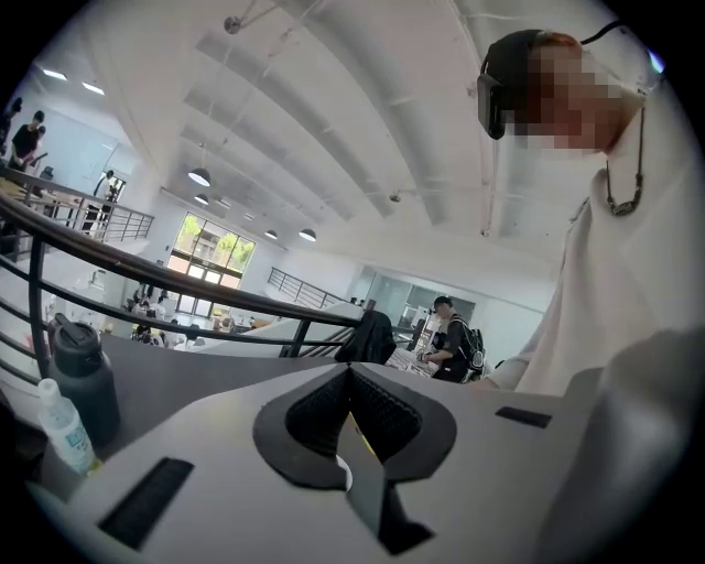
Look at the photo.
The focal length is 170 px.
What is the Euclidean distance between point (x=289, y=133) and point (x=196, y=316)?
A) 23 feet
B) 11 feet
A) 23 feet
Checking: how far is point (x=443, y=268) from my camera right now?
A) 37 feet
B) 21 feet
C) 11 feet
C) 11 feet
Camera-wise, point (x=304, y=263) or point (x=283, y=185), which is closer?
A) point (x=283, y=185)
B) point (x=304, y=263)
A) point (x=283, y=185)
